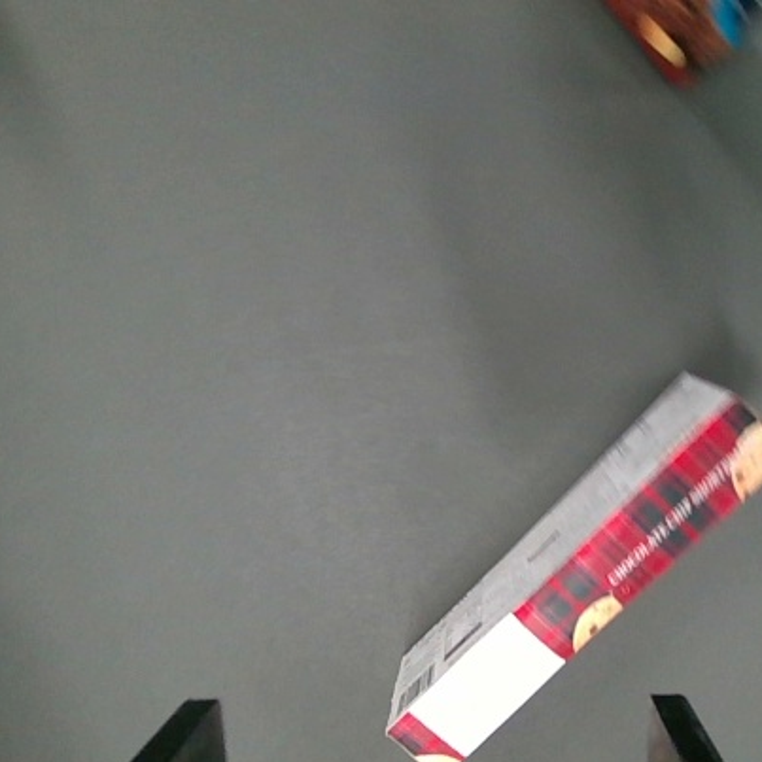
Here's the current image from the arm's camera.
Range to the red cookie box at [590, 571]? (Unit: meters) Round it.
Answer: 0.33m.
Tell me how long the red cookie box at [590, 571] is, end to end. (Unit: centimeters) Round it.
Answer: 23cm.
